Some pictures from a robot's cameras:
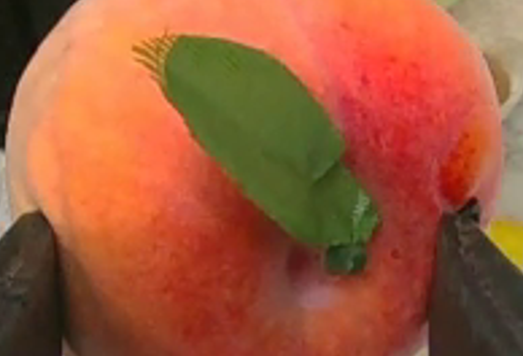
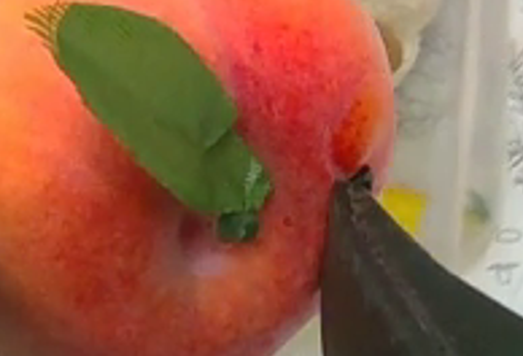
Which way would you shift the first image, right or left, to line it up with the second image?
left
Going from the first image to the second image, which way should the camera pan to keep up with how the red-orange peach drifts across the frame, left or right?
left
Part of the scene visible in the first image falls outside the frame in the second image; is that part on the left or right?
left
